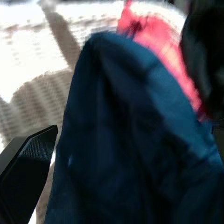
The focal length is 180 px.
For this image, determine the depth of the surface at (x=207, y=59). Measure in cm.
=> 20.7 cm from the camera.
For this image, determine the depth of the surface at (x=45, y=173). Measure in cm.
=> 9.2 cm from the camera.
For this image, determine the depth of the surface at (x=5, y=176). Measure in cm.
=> 6.3 cm from the camera.
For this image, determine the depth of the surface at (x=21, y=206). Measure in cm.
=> 7.1 cm from the camera.
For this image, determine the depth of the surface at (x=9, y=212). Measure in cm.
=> 6.4 cm from the camera.
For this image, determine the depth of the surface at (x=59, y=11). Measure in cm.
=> 17.8 cm from the camera.
